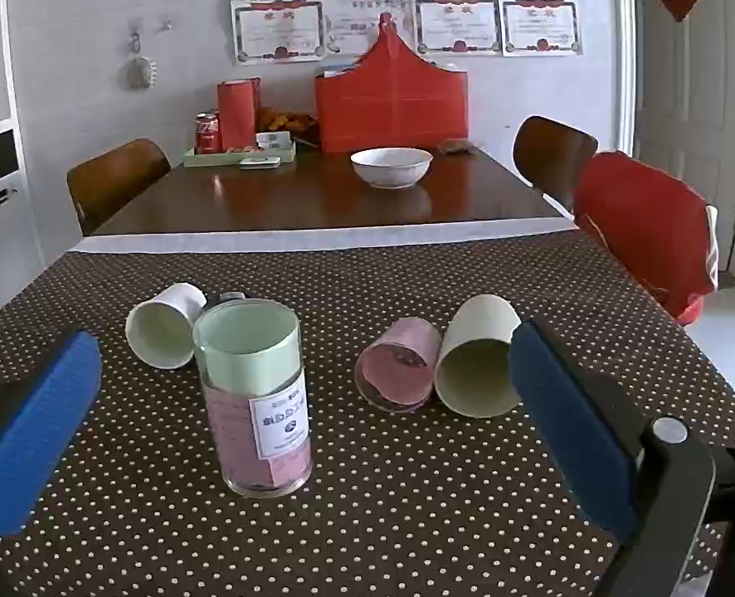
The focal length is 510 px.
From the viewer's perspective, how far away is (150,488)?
327 mm

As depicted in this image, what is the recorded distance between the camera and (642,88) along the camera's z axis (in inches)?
77.57

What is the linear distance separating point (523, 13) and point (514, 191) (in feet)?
2.39

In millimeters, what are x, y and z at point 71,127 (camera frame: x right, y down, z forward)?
(-900, -492, 1307)

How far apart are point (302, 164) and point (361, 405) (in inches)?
33.00

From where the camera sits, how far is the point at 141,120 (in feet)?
4.32

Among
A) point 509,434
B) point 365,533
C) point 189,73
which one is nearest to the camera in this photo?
point 365,533

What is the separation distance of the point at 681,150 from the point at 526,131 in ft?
3.84

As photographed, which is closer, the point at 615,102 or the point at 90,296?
the point at 90,296

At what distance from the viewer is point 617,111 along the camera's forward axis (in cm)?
139.3

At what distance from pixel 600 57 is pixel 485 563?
1.50 meters

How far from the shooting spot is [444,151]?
118.4 centimetres

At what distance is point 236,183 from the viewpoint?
1002mm

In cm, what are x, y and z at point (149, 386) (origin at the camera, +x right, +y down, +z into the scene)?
(-18.8, 8.5, 42.3)

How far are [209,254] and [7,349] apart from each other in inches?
12.36

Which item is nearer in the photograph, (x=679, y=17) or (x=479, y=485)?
(x=479, y=485)

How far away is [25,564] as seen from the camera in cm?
26.1

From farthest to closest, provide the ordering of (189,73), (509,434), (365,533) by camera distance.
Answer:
1. (189,73)
2. (509,434)
3. (365,533)

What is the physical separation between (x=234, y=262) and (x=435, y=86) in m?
0.80

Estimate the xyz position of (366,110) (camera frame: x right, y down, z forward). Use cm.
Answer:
(0.2, -45.8, 119.7)

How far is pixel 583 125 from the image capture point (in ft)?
4.63

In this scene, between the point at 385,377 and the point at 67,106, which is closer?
the point at 385,377

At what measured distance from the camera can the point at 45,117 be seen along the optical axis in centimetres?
128.5
